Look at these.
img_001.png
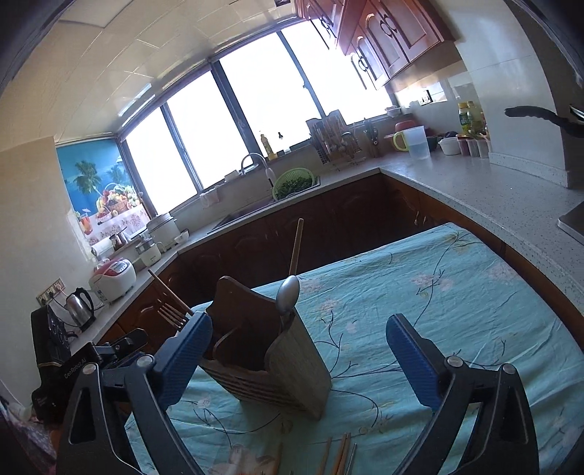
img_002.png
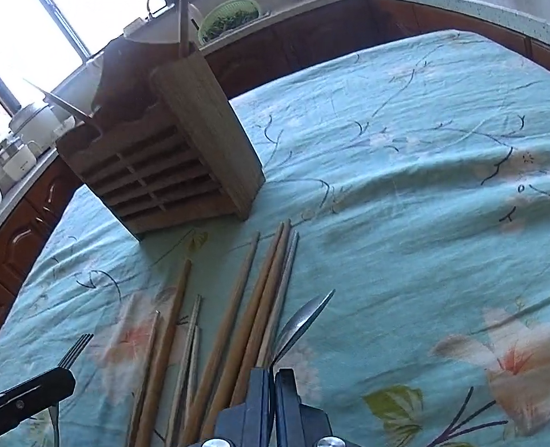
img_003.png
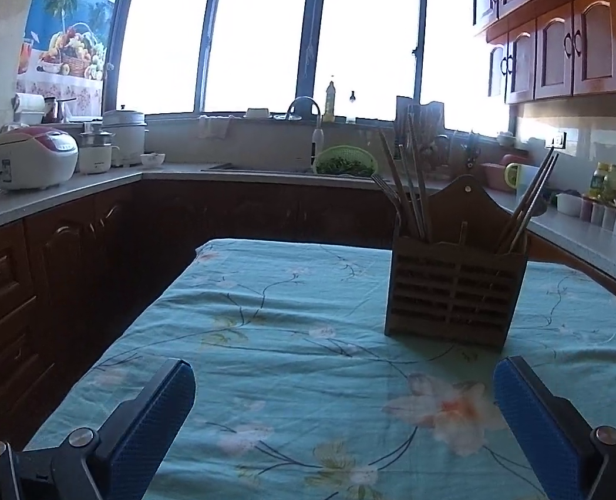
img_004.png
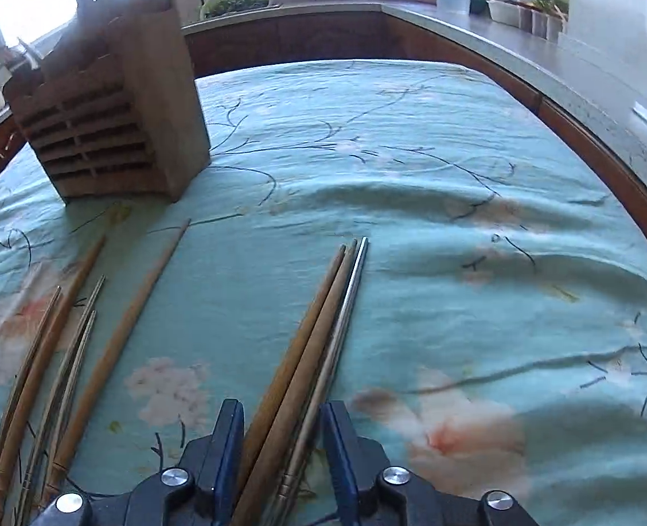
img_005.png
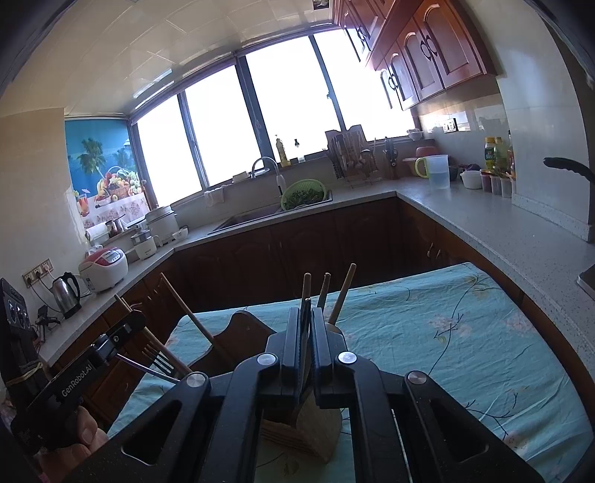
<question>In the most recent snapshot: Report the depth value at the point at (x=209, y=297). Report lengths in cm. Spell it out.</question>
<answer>one hundred forty-six centimetres</answer>
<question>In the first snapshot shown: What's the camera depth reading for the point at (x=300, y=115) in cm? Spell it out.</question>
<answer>one hundred sixty centimetres</answer>
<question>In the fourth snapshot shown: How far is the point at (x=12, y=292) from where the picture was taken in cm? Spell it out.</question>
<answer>eighteen centimetres</answer>
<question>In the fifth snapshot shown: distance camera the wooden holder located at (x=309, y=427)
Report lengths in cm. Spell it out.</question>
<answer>fifteen centimetres</answer>
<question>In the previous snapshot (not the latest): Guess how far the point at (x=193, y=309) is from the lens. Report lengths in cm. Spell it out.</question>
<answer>sixteen centimetres</answer>
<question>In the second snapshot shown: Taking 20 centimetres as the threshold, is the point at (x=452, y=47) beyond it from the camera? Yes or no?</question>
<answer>yes</answer>
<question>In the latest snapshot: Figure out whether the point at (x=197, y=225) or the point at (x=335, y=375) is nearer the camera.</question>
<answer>the point at (x=335, y=375)</answer>
